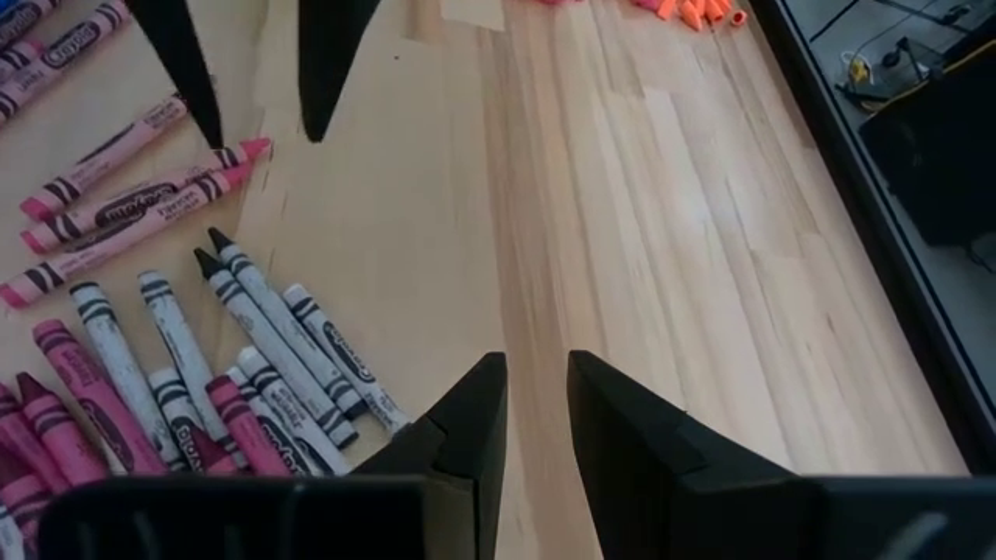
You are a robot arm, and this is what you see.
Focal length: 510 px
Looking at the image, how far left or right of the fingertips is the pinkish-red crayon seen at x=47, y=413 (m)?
Left: 0.142 m
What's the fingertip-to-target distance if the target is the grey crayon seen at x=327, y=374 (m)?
0.103 m
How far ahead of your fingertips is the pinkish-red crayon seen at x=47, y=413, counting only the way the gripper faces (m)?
0.028 m
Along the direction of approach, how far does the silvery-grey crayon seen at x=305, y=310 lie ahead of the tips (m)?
0.078 m
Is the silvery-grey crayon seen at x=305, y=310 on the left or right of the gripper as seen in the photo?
Left
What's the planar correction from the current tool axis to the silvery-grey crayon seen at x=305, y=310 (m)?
Left: 0.082 m, down: 0.021 m
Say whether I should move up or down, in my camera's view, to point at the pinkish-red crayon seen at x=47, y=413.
Down
